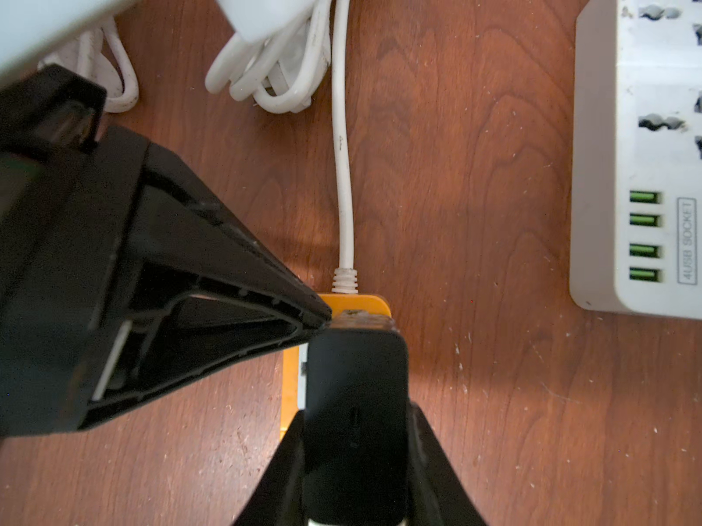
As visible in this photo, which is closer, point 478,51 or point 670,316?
point 670,316

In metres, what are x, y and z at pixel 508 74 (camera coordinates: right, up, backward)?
(0.090, 0.100, -0.163)

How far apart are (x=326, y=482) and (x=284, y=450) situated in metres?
0.013

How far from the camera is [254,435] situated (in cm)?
16.3

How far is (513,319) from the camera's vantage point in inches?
5.91

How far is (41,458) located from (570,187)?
12.89 inches

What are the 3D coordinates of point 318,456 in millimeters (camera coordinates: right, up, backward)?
(-8, -47, -77)

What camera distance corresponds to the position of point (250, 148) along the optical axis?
7.02 inches

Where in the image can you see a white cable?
[342, 182]

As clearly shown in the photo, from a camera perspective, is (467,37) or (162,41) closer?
(467,37)

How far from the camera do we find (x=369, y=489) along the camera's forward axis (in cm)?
7.5

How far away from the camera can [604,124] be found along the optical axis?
0.131 m

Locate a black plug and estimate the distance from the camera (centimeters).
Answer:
(356, 364), 7.9 centimeters

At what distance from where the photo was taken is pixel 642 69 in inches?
4.90

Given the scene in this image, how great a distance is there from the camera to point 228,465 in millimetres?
163

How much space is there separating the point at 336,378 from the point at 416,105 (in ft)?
0.494

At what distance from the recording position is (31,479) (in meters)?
0.177

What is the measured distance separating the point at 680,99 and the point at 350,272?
6.42 inches

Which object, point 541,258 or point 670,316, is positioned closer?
point 670,316

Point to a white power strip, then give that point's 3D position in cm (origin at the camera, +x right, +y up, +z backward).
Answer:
(656,182), at (13.0, 3.2, -11.9)
